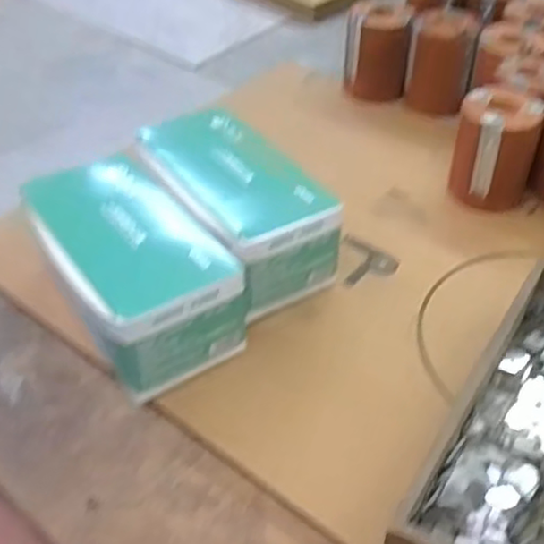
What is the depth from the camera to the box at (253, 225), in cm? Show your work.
Edge pixels: (193, 112), (314, 293)
Actual span across the line of sight ≈ 19.8 cm
Span in pixels = √((314 - 193)² + (293 - 112)²) = 218 px
Focal length ≈ 670 px
Depth = focal length · actual span / span in pixels = 670 · 19.8 / 218 = 60.9 cm
